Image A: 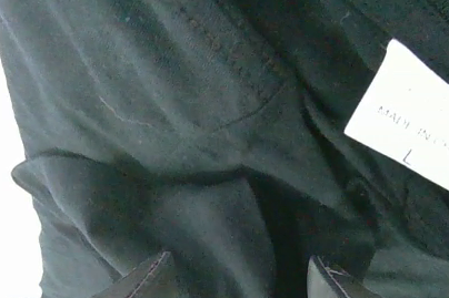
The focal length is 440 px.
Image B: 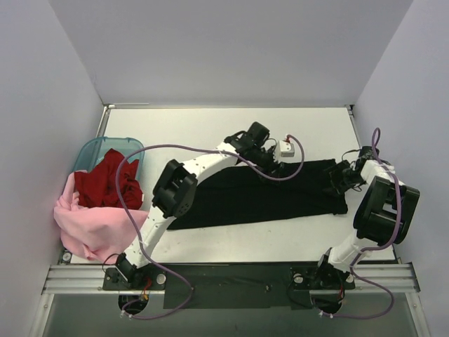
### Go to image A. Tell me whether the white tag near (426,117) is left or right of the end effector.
right

